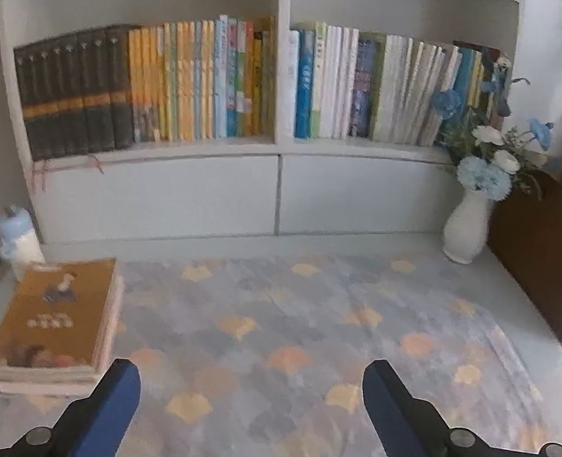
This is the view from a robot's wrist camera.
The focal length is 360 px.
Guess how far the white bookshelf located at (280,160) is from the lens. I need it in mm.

It's about 640 mm away.

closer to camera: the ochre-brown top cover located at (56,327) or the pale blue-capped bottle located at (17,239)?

Should be the ochre-brown top cover.

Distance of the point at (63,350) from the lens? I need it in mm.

Roughly 355 mm from the viewpoint.

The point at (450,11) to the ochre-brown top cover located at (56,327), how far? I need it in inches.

The distance is about 40.9 in.

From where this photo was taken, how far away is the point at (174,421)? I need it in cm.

34.9 cm or so.

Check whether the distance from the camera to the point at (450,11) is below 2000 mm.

yes

